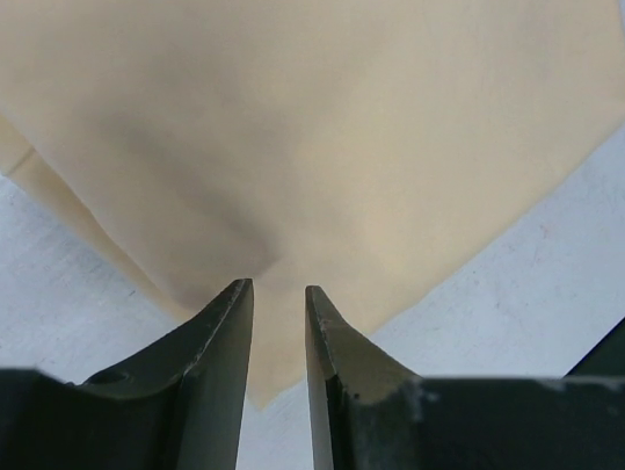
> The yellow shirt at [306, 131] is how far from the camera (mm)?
177 millimetres
